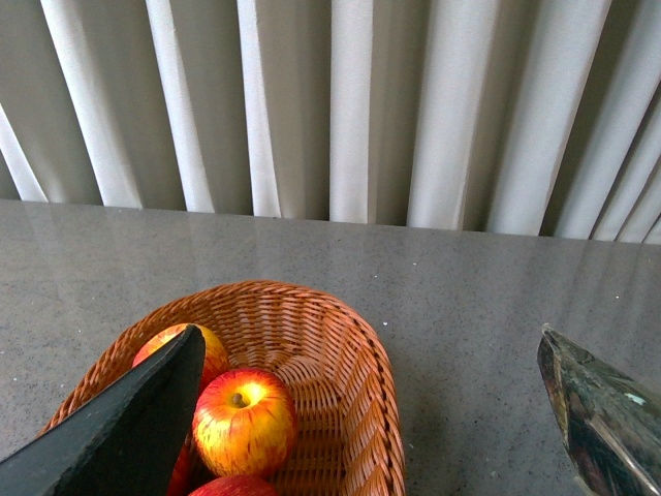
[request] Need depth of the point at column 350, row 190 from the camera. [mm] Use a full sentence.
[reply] The point at column 350, row 190 lies at roughly 642 mm from the camera.
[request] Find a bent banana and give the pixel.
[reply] I can't tell, because I don't see any bent banana.
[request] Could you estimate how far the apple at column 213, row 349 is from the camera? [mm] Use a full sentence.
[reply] Looking through the camera, the apple at column 213, row 349 is about 327 mm away.
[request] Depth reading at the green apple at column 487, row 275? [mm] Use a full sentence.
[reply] I can't find the green apple in this picture.
